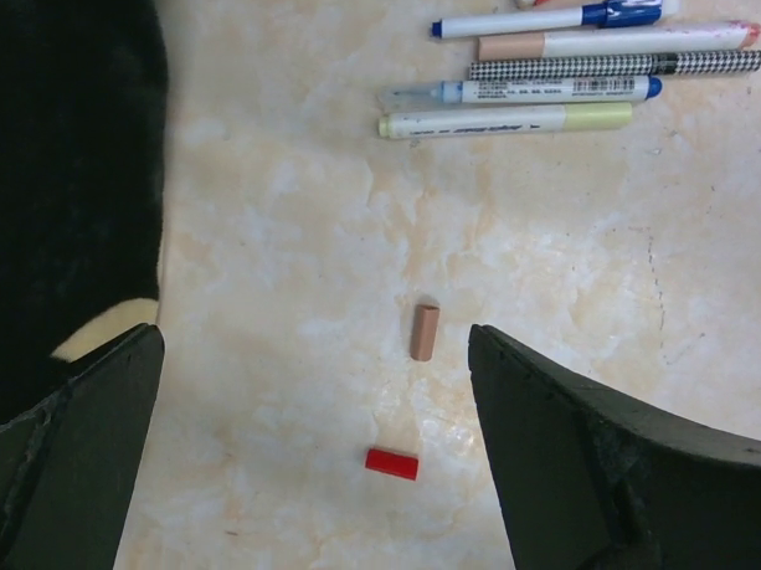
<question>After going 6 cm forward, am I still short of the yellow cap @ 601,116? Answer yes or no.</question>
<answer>Yes</answer>
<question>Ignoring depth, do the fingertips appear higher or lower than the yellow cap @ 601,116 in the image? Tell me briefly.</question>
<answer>The fingertips are lower in the image.</answer>
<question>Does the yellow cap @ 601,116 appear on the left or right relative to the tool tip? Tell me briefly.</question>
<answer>To reach the yellow cap @ 601,116, the hand has to go right.</answer>
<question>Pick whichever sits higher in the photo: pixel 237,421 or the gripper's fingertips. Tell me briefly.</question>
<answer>In the photo, the gripper's fingertips appear higher than pixel 237,421.</answer>
